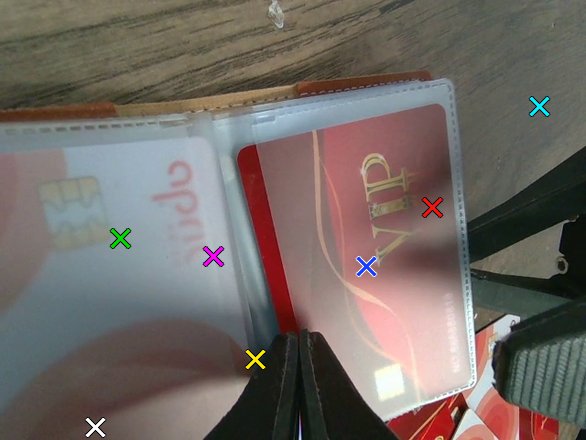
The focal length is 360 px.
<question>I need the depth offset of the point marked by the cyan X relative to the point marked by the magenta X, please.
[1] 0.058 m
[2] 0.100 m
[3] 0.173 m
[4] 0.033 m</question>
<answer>[2] 0.100 m</answer>
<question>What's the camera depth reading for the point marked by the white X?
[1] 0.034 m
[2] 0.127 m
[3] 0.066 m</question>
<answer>[3] 0.066 m</answer>
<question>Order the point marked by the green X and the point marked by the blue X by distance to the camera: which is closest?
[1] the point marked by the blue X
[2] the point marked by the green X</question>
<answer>[2] the point marked by the green X</answer>
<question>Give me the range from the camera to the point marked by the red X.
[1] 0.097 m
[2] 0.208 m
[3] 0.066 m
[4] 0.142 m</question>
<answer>[1] 0.097 m</answer>
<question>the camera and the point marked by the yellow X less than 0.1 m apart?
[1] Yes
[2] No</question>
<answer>[1] Yes</answer>
